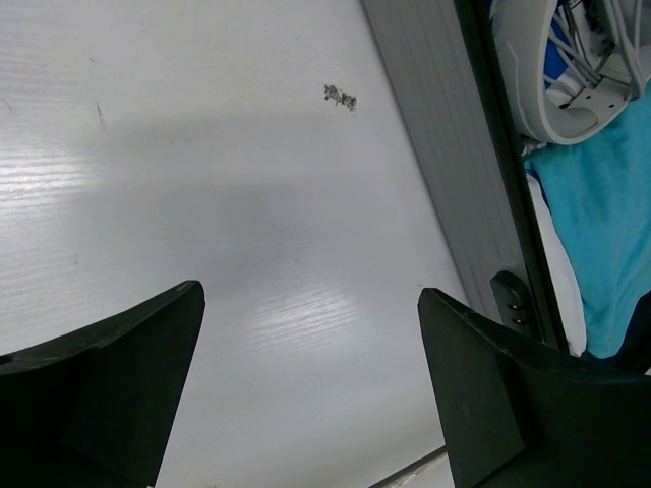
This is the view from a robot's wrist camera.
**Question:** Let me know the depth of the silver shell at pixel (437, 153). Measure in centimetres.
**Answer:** Approx. 33.0 centimetres.

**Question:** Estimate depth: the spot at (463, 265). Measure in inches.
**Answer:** Approx. 15.3 inches.

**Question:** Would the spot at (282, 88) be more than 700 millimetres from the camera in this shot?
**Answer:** Nope.

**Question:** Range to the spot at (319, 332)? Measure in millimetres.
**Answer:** Approx. 348 millimetres.

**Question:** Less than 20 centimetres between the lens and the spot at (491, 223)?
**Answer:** Nope.

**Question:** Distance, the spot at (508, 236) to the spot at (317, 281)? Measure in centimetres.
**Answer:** Approx. 15.5 centimetres.

